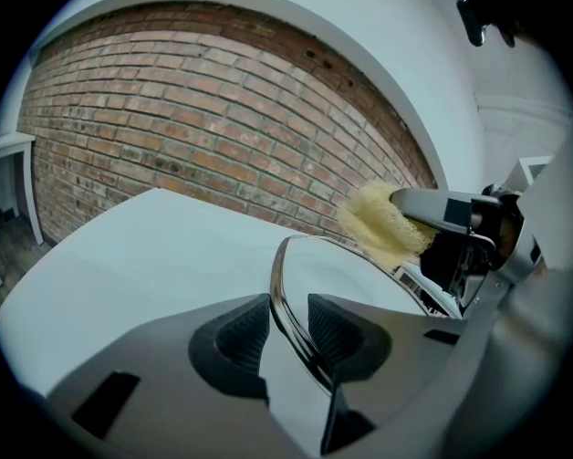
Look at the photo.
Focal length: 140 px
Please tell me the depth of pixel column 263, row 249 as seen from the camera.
Around 274 mm.
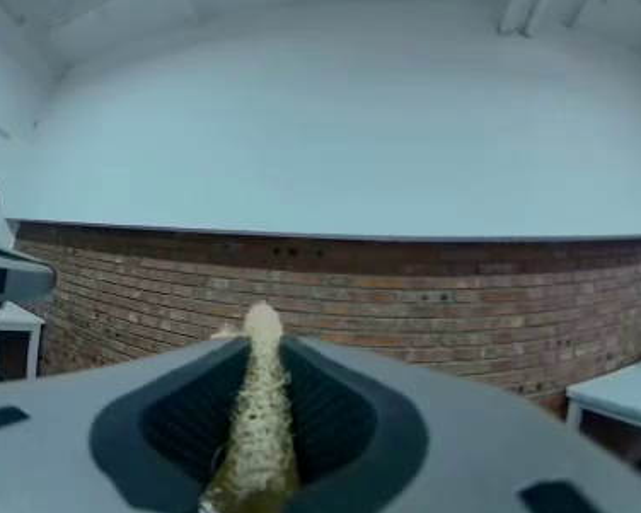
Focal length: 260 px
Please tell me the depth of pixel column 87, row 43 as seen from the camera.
Around 1192 mm.
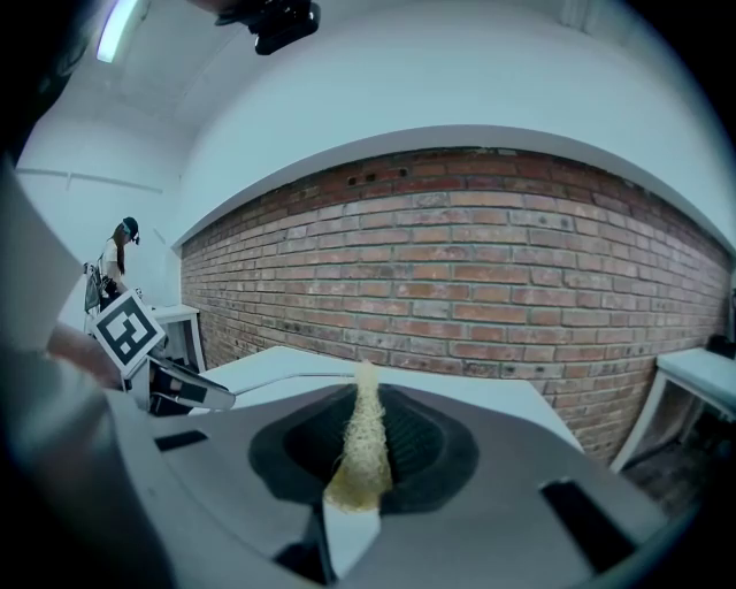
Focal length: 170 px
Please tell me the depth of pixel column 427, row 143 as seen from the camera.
Around 415 mm.
